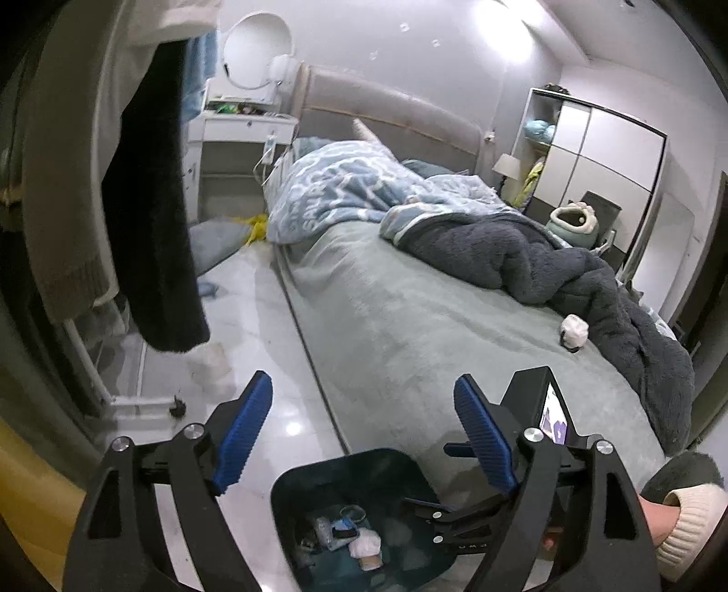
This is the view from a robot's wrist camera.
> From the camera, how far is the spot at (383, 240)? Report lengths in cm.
62 cm
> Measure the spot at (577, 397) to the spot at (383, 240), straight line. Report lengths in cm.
50 cm
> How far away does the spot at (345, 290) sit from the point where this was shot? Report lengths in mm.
589 mm
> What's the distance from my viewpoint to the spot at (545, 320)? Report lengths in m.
0.50 m
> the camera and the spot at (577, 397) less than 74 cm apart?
yes
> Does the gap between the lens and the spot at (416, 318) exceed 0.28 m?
yes
